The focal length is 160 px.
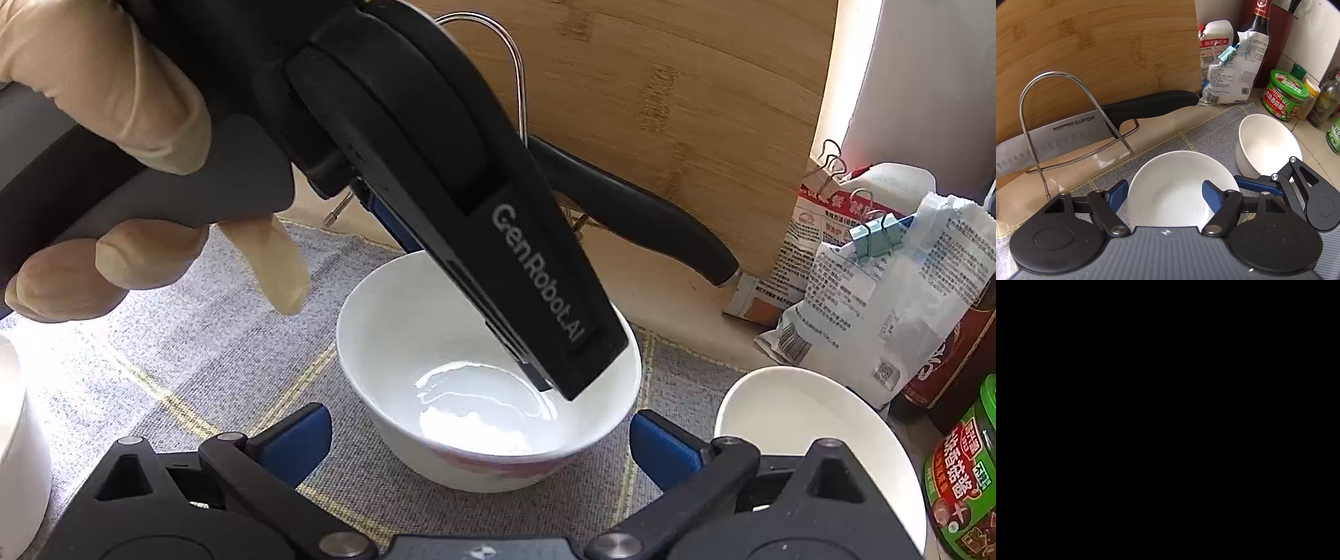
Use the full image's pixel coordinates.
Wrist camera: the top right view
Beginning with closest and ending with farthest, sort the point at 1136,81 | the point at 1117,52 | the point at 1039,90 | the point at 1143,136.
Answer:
the point at 1039,90 → the point at 1117,52 → the point at 1136,81 → the point at 1143,136

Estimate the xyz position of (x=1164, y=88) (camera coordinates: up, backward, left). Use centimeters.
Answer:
(7.2, -20.0, 0.3)

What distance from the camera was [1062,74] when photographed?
0.323 feet

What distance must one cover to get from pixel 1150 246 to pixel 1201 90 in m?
0.283

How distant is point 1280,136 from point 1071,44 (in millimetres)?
297

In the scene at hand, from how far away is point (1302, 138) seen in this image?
26.2cm

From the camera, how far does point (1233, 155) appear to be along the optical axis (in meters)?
0.228

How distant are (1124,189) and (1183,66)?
0.558ft

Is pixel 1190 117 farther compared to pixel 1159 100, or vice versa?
pixel 1190 117

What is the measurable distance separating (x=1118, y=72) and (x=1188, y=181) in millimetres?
142

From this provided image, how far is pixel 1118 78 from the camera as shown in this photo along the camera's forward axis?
15.9cm

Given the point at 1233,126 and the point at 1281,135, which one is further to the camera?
the point at 1233,126

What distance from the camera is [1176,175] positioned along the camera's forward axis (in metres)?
0.172

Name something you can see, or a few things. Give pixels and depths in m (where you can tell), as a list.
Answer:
- knife (1099, 129): 0.168 m
- wire rack (1060, 75)
- dark bottle (1258, 28): 0.201 m
- green-lidded jar (1284, 94): 0.243 m
- white bowl (1174, 189): 0.172 m
- leaning bamboo board (1103, 43): 0.130 m

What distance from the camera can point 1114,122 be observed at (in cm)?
16.7

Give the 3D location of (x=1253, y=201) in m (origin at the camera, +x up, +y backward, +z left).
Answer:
(-0.035, -0.084, -0.054)

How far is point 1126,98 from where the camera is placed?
17.7cm

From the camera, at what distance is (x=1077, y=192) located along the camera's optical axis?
0.183 metres
